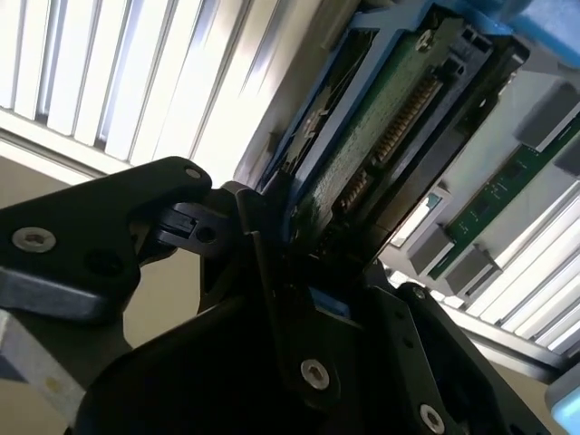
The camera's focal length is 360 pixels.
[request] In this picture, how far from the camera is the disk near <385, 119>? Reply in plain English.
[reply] Estimated at 106 mm.
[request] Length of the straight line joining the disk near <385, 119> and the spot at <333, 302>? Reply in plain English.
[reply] Roughly 57 mm in a straight line.
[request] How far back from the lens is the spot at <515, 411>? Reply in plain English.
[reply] Roughly 84 mm from the viewpoint.
